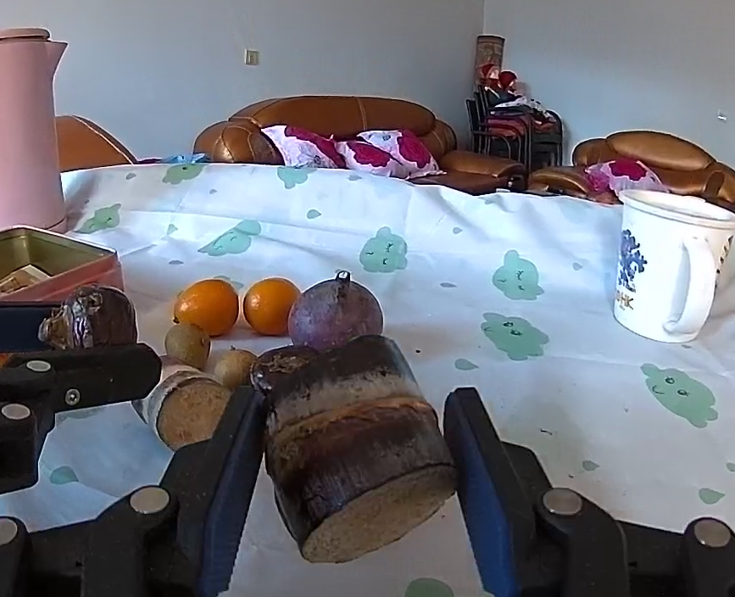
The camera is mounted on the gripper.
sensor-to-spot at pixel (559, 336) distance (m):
0.3
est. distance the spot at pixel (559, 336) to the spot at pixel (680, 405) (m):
0.1
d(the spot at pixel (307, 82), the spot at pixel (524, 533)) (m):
3.5
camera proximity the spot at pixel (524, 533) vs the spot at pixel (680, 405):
spot at pixel (524, 533)
